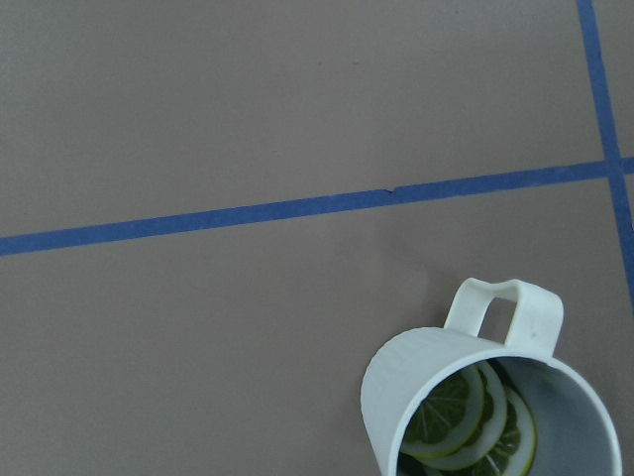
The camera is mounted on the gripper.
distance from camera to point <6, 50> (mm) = 263
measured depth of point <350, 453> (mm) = 255
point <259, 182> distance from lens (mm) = 263
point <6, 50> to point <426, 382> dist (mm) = 288
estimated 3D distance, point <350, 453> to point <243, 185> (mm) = 162
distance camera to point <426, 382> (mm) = 169
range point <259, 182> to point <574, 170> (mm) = 185
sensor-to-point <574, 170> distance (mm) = 270
